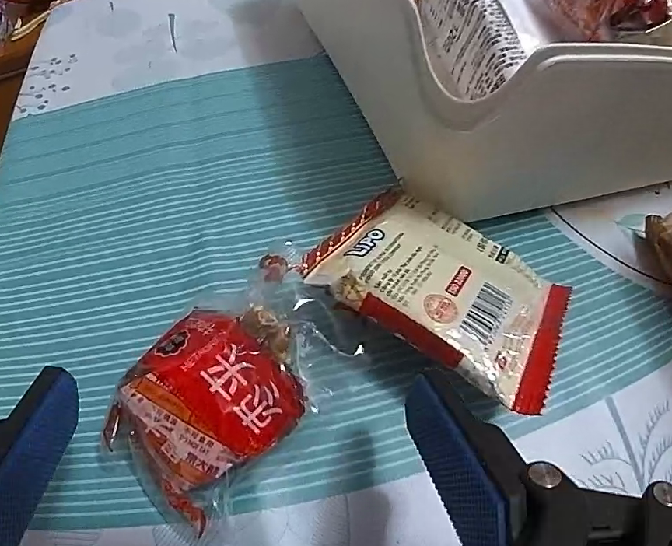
Input: Is pixel <15, 230> located more distant from the camera compared to pixel <77, 152>?
Output: No.
Input: Compute the depth of pixel <487, 109> in camera coordinates.
Output: 13.5 centimetres.
Input: Quick one: depth of pixel <36, 407>?
Output: 8.4 centimetres.
Input: Let me know the depth of pixel <469, 493>.
Output: 8.5 centimetres.
Input: camera to pixel <271, 129> distance pls
Output: 22.5 centimetres.
Input: Report the depth value at pixel <265, 195>.
Output: 19.9 centimetres.
Input: How distant is pixel <265, 195> from pixel <77, 152>?
Output: 10.7 centimetres.
